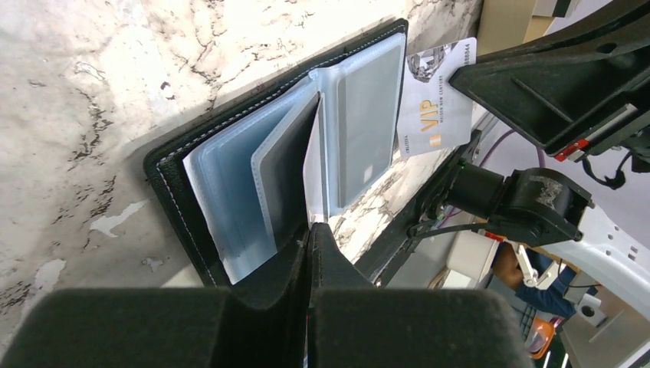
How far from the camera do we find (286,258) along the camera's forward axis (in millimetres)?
99

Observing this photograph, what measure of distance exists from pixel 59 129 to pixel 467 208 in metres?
0.430

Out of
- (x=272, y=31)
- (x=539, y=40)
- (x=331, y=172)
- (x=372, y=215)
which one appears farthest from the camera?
(x=372, y=215)

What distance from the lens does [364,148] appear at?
191mm

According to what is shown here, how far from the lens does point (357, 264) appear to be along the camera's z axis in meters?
0.306

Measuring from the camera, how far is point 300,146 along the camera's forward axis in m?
0.141

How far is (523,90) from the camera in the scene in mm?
209

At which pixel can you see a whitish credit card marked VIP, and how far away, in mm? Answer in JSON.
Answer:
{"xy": [437, 107], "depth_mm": 230}

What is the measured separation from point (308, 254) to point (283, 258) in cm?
1.1

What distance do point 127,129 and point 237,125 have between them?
3.4 centimetres

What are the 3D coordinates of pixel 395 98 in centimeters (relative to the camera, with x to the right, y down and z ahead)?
(3.9, -5.2, 19.4)

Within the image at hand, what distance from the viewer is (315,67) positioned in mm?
144

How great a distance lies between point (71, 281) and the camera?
0.328ft

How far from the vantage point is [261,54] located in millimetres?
123

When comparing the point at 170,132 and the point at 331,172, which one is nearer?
the point at 170,132

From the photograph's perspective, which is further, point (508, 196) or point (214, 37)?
point (508, 196)

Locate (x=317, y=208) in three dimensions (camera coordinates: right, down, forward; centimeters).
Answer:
(-0.5, 0.9, 15.9)

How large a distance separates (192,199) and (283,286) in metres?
0.053
